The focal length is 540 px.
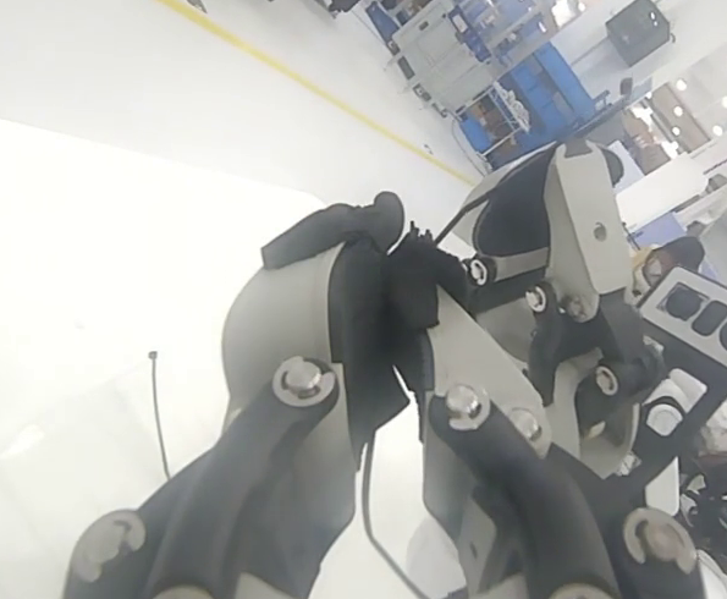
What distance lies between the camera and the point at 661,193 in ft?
20.815

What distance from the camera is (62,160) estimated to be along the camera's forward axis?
0.471 meters

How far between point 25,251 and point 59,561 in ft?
0.680

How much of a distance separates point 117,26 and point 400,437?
74.67 inches

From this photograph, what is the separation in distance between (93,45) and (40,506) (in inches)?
71.58

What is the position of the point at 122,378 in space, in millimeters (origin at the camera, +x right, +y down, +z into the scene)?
(-168, 53, 403)

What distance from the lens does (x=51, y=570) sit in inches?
12.13

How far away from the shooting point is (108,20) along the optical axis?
1864 mm

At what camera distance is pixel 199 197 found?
59.1 cm

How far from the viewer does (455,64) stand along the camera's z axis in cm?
557.8

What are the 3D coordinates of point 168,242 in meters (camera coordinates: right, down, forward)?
(-0.179, -0.056, 0.517)

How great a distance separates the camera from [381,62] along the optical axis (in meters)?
5.028

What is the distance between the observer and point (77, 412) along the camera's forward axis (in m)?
0.364

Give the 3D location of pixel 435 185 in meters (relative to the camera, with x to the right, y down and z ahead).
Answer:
(0.593, -0.930, 4.235)

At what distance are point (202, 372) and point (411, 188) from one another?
3.371m

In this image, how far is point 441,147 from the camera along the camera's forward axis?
201.07 inches

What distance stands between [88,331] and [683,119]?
7965 millimetres
